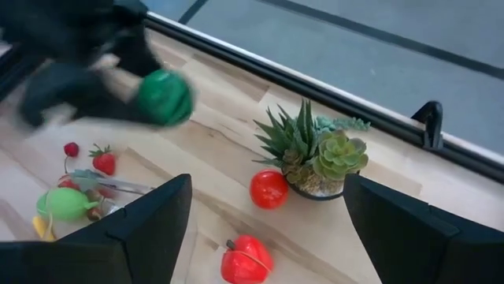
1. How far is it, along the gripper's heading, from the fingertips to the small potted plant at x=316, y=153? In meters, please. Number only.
0.198
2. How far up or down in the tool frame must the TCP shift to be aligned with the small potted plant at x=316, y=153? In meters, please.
down 0.070
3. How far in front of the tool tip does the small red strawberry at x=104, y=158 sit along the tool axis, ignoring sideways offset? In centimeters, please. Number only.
27.0
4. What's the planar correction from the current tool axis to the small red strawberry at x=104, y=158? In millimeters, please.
left 242, down 110
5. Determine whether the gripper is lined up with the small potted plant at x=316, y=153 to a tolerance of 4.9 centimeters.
No.
